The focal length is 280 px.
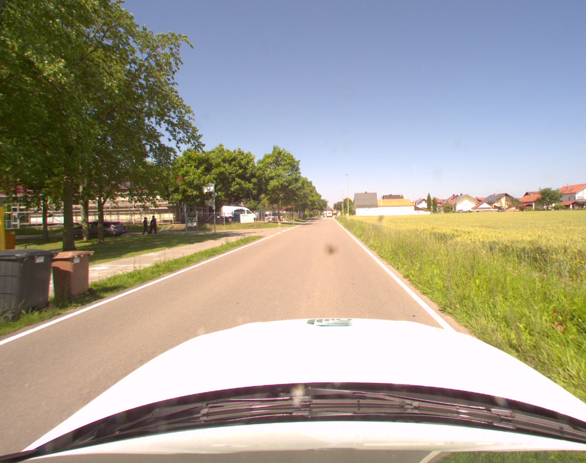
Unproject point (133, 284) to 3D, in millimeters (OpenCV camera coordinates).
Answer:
(-3465, 1122, 6696)

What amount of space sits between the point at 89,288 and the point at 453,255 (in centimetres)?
726

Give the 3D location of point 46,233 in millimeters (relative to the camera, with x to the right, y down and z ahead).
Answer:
(-26670, 71, 34114)

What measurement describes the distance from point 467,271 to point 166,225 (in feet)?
118

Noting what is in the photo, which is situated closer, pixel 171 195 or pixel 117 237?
pixel 117 237

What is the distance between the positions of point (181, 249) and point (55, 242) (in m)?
15.0

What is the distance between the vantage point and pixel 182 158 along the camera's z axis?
3372cm

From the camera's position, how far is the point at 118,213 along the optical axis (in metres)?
39.1

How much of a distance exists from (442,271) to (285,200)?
34.0 metres

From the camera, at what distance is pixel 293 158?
37.8 metres

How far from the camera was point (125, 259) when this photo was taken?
1104cm

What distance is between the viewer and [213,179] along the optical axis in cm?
3570

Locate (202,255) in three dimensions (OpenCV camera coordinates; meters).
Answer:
(-3.22, 0.84, 10.72)

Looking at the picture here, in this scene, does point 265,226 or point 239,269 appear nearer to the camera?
point 239,269

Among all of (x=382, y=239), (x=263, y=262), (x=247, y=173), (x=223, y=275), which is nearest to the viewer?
(x=223, y=275)

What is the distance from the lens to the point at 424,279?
5534 millimetres

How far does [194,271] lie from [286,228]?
22.8m

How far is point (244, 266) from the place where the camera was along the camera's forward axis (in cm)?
835

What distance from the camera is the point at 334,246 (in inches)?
500

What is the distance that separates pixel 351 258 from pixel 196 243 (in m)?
10.3

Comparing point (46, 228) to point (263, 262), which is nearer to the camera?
point (263, 262)

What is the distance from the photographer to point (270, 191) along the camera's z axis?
3651cm

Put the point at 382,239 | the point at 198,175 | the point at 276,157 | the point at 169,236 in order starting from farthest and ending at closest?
the point at 276,157 → the point at 198,175 → the point at 169,236 → the point at 382,239
